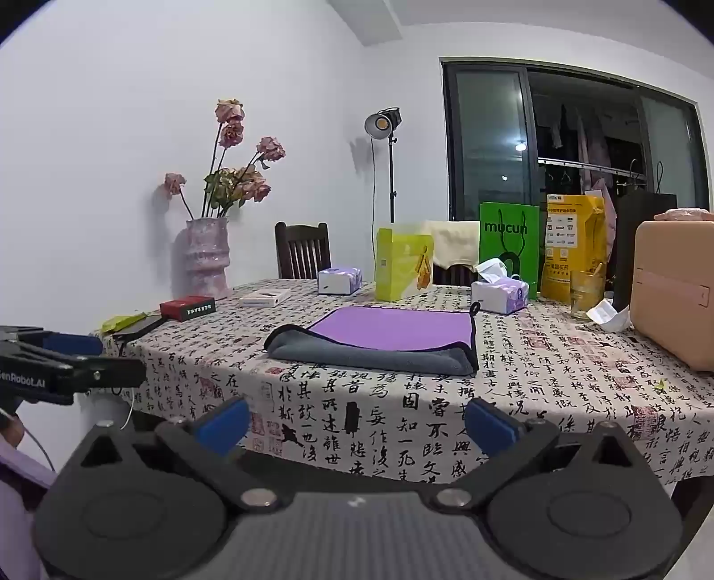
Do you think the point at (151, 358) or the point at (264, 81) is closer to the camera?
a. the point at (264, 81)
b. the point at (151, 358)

b

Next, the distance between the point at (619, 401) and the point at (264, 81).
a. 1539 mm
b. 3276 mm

a

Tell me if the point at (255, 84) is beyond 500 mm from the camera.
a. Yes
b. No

a

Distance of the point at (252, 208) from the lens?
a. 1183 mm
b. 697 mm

a

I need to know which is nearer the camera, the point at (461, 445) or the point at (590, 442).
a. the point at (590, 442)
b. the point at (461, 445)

a

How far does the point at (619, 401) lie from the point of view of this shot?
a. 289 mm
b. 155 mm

a

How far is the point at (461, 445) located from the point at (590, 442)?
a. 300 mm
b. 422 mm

a

